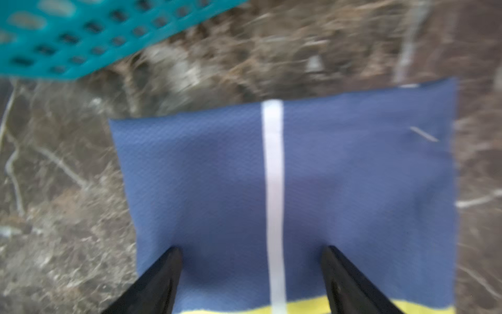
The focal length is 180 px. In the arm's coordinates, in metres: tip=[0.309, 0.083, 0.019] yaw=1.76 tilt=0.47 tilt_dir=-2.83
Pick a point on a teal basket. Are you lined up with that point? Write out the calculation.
Teal basket: pixel (61, 38)
Where the gripper would land: (250, 256)
Error right in the picture: about -0.070 m
Error up in the picture: about 0.093 m
Picture right, in the arm's axes = (cos(yaw), sin(yaw)) = (cos(1.76), sin(1.76)) = (-0.188, 0.982)
Picture up, in the arm's axes = (-sin(yaw), cos(yaw)) = (-0.982, -0.188)
Move = error right * picture right + error up * picture up = -0.070 * (-0.188, 0.982) + 0.093 * (-0.982, -0.188) = (-0.078, -0.086) m
Target = tip + move = (0.309, 0.083) + (-0.078, -0.086) = (0.231, -0.003) m
Distance to move = sqrt((-0.078)^2 + (-0.086)^2) = 0.116 m
Lined up (within 0.02 m)? 0.116 >= 0.02, so no
